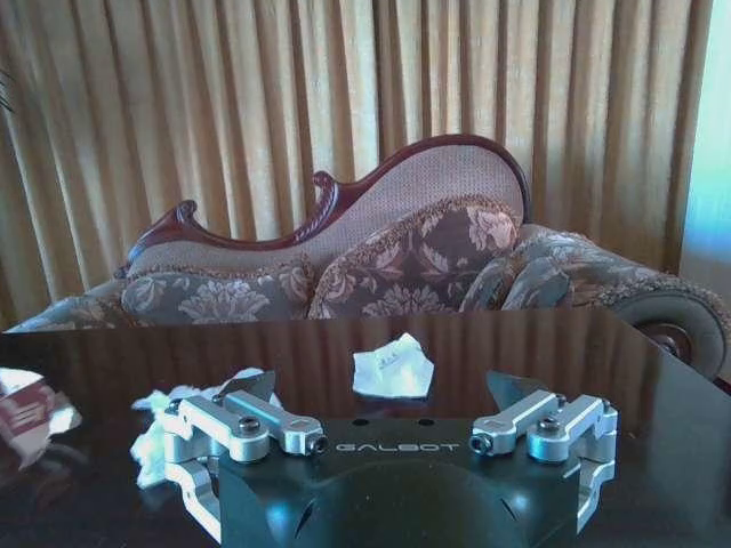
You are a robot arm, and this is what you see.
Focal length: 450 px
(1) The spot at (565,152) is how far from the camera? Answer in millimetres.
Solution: 2260 millimetres
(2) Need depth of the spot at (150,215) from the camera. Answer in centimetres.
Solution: 238.4 centimetres
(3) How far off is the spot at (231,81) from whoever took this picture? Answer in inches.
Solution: 86.1 inches
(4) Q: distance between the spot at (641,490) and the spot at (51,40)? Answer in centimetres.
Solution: 281.4 centimetres
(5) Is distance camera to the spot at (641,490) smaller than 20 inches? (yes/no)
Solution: yes
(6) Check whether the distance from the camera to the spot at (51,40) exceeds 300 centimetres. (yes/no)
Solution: no
